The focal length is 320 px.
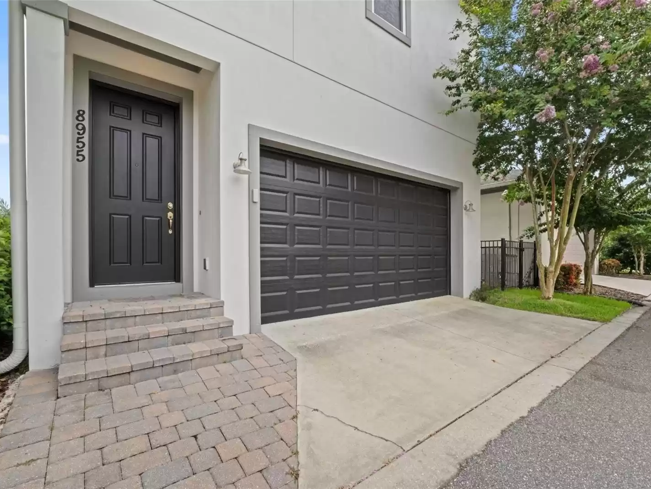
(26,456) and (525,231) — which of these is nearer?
(26,456)

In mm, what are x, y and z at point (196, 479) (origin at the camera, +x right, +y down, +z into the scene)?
(-610, 1110, 1521)

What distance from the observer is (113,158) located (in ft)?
11.1

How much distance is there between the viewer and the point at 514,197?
288 inches

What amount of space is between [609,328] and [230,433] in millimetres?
5286

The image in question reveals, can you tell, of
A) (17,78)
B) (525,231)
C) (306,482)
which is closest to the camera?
(306,482)

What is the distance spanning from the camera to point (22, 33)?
103 inches

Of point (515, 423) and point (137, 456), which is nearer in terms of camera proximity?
point (137, 456)

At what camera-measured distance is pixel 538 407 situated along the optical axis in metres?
2.35

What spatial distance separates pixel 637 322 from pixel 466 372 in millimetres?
4159

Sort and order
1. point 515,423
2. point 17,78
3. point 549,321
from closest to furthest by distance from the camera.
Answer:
point 515,423 < point 17,78 < point 549,321

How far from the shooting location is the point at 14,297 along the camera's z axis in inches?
97.9

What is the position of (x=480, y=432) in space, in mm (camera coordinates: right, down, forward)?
(987, 1194, 2016)

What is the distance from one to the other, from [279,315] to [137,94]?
299 centimetres

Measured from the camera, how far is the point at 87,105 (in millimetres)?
3217

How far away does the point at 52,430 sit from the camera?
5.94 feet

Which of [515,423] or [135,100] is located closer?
[515,423]

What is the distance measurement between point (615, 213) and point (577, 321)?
3.43m

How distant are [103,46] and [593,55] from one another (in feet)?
19.9

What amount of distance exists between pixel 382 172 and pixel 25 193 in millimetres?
4229

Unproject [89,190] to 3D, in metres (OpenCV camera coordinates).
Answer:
(-2.36, -0.54, 3.23)

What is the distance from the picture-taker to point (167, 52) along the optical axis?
319 centimetres

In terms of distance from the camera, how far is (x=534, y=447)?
1891mm
